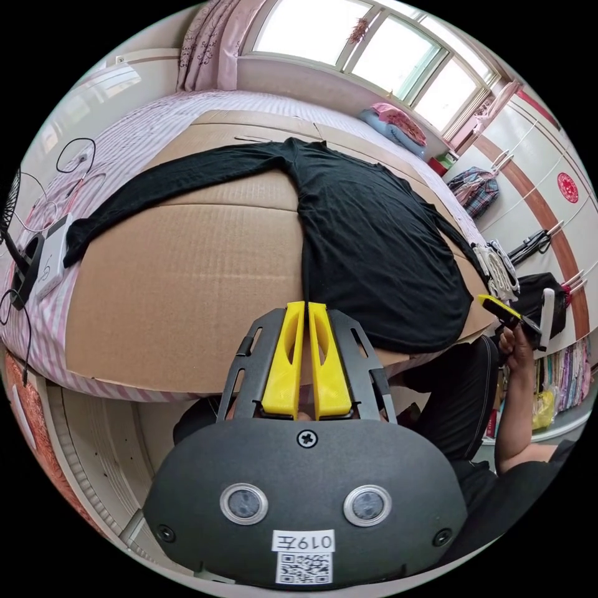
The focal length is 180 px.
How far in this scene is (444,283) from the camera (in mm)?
427

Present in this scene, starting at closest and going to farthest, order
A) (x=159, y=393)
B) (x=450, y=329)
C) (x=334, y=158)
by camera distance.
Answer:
(x=159, y=393) < (x=450, y=329) < (x=334, y=158)

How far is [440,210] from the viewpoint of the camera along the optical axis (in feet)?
2.302

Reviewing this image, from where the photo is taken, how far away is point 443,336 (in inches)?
13.47

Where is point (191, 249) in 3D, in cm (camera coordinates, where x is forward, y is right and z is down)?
(24.0, -17.5, -8.7)

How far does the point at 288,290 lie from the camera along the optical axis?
266 mm

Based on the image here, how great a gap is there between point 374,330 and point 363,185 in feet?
1.578

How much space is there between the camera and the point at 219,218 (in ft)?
0.901

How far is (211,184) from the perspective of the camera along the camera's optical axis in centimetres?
30.1

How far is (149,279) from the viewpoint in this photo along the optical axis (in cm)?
20.4

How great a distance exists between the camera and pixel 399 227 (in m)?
0.440

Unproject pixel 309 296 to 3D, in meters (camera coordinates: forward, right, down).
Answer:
(0.261, 0.011, -0.012)

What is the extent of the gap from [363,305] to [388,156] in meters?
1.166

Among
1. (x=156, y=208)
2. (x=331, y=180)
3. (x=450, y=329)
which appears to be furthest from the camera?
(x=331, y=180)

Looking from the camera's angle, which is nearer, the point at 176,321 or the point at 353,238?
the point at 176,321

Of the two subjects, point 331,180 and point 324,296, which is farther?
point 331,180

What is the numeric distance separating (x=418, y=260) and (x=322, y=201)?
0.989 ft

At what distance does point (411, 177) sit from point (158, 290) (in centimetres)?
130.1

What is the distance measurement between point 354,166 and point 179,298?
0.722 metres

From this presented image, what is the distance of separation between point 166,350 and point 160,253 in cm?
15.6

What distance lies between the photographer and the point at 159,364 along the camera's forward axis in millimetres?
173

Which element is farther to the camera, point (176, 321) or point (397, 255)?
point (397, 255)

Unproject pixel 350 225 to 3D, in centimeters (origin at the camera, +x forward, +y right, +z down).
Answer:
(36.3, 10.9, -17.5)
